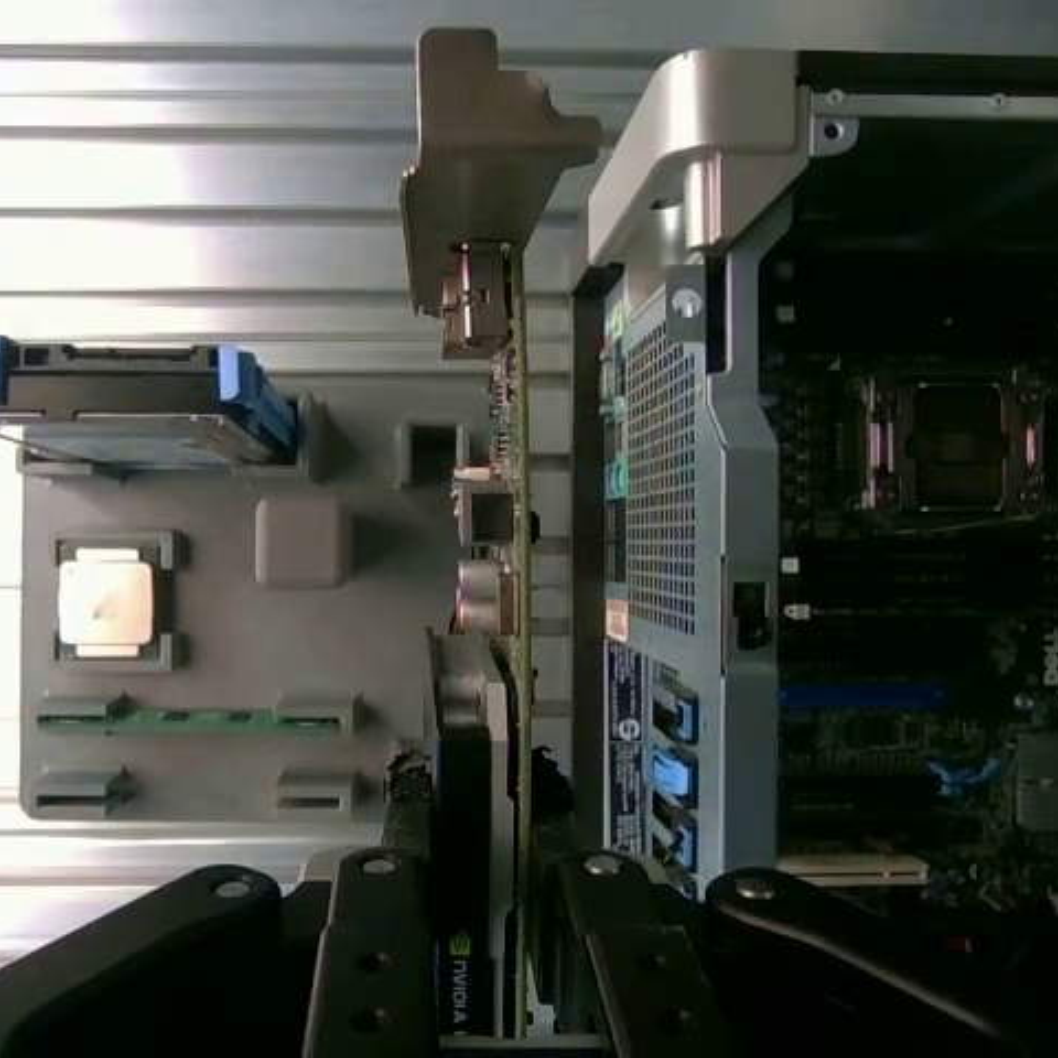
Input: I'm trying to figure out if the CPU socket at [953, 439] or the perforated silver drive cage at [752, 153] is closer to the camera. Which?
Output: the perforated silver drive cage
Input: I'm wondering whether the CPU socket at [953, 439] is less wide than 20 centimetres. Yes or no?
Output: yes
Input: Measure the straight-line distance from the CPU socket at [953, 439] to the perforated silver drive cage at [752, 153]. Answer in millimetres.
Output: about 222 millimetres
